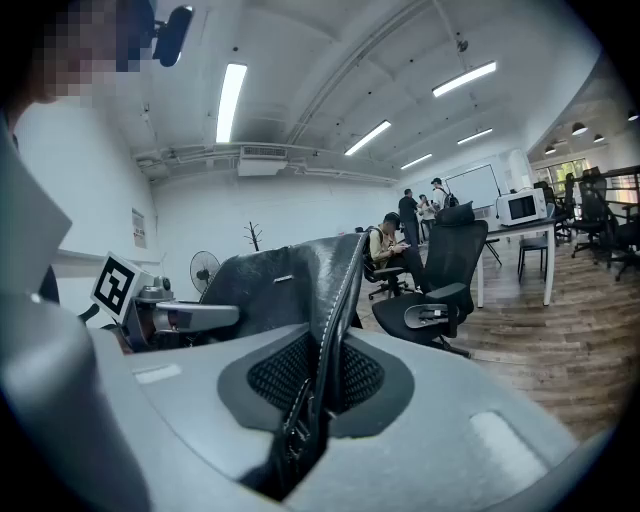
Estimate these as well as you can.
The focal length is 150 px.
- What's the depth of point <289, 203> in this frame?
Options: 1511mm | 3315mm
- 3315mm
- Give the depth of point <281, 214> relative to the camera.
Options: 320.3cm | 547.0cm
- 320.3cm
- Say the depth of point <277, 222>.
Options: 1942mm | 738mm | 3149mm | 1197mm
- 3149mm
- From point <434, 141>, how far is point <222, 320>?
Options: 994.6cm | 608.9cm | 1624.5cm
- 608.9cm
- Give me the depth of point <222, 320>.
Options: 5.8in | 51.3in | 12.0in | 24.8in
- 5.8in
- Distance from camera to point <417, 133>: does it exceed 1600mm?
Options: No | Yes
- Yes
